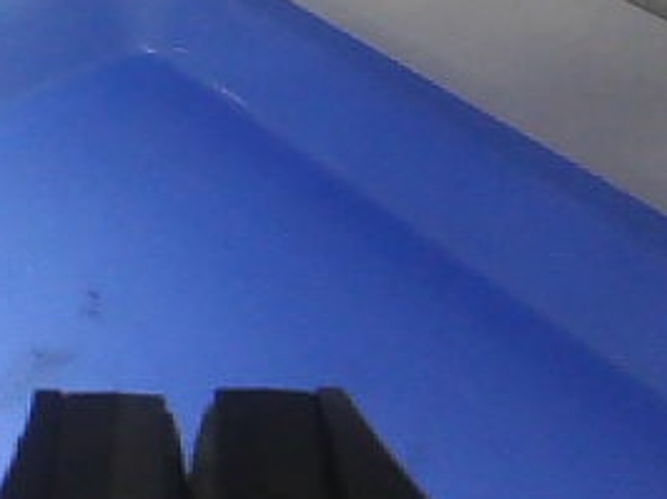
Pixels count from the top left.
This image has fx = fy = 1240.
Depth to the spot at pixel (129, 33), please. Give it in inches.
About 15.3 in
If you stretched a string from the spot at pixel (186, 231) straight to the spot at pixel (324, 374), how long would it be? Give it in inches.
About 2.4 in
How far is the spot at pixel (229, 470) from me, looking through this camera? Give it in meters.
About 0.101 m
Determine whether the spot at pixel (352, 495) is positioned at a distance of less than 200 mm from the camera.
Yep
